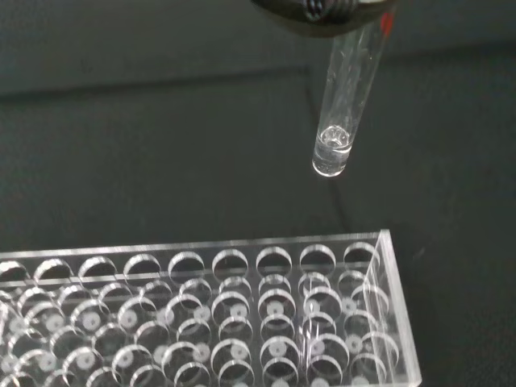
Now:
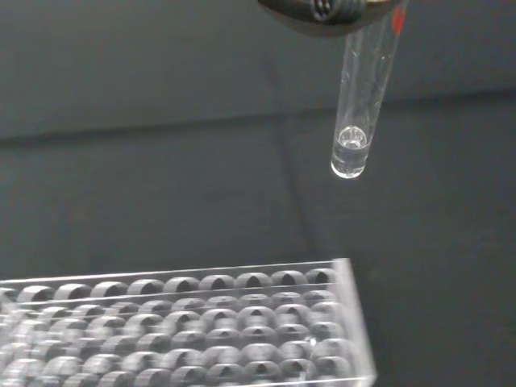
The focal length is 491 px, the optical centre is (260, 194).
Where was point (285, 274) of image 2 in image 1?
[315, 251]
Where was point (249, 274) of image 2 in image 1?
[270, 250]
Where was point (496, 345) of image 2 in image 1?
out of view
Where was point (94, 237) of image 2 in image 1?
[84, 205]
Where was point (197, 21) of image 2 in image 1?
out of view
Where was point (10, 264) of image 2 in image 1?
out of view
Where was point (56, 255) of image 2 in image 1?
[38, 227]
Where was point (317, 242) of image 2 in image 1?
[353, 214]
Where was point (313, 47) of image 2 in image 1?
out of view
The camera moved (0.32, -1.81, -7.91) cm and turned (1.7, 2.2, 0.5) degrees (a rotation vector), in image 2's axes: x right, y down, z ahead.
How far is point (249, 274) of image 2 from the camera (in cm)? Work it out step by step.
In image 1: (270, 250)
Lens distortion: small
With the camera's turn undone = (270, 250) rotated by (-1.7, -2.2, -0.5) degrees = (252, 265)
Shift in y = 265 - 274 = -9 px, too small to triangulate
Depth ~ 40.9 cm
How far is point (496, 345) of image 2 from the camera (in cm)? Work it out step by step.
In image 1: out of view, so can't triangulate
Depth ~ 37.7 cm
